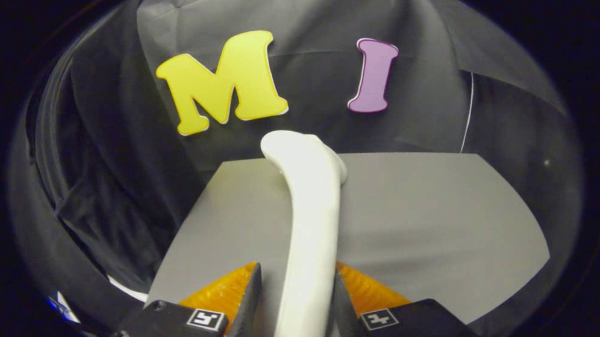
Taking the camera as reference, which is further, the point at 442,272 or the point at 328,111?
the point at 328,111

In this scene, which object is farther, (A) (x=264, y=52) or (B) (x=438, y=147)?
(B) (x=438, y=147)

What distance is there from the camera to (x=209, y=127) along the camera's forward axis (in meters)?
0.548

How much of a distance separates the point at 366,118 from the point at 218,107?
47.2cm

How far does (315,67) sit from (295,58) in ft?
0.217

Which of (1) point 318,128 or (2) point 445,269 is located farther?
(1) point 318,128

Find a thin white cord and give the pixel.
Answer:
(468, 111)

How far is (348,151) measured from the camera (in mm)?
687

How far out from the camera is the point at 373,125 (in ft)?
2.067

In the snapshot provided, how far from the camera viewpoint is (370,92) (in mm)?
555

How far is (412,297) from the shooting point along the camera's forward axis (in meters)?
0.091

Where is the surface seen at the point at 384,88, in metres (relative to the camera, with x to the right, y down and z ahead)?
(0.272, -0.311, 0.542)

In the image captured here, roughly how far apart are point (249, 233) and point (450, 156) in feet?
1.163

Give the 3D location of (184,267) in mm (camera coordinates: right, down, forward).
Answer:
(-112, 105, 138)

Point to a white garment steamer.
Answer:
(309, 222)

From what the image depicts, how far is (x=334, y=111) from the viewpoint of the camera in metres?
0.592

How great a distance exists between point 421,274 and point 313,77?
1.893 ft

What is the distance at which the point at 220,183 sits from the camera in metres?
0.267

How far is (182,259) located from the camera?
0.146 m

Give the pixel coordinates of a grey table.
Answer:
[437,222]
